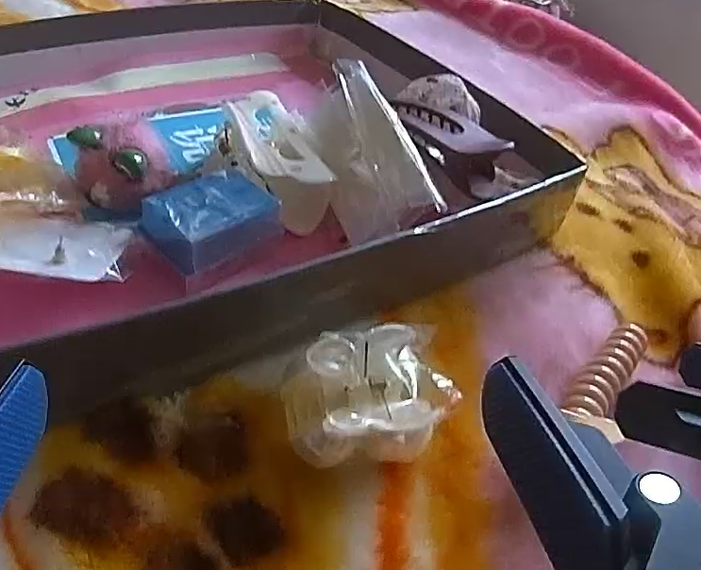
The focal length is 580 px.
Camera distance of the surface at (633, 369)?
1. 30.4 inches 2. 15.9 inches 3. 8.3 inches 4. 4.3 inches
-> 3.
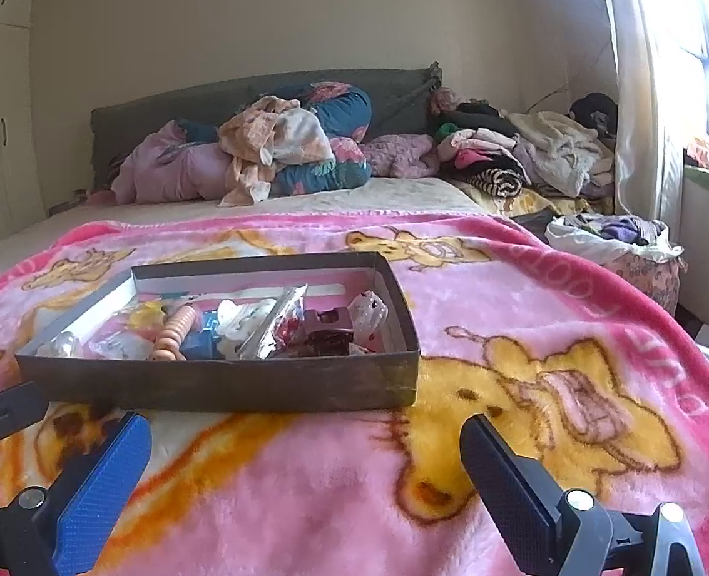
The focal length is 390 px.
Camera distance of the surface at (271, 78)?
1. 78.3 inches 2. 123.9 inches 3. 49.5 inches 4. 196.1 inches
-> 1.
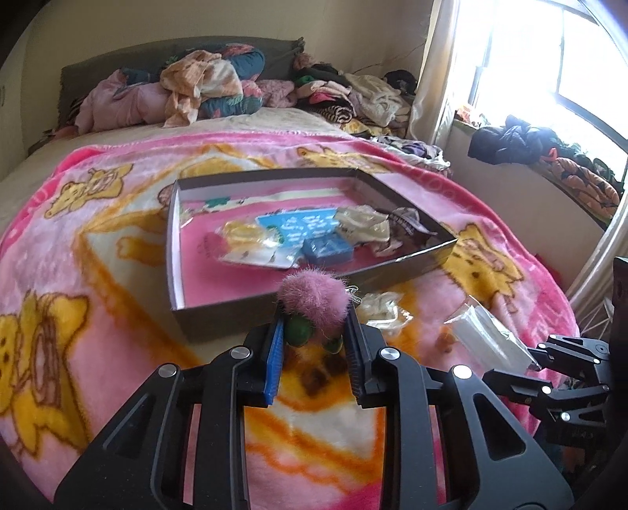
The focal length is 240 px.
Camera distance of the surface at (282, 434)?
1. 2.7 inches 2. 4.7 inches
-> 2.
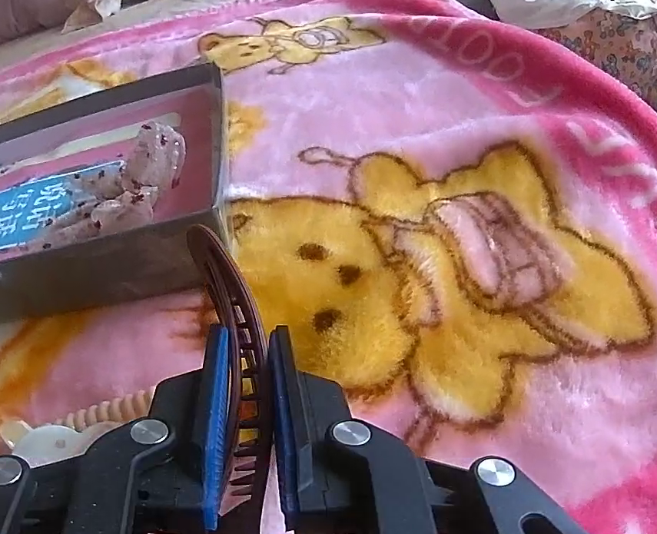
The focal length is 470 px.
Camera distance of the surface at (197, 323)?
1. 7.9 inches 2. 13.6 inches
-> 1.
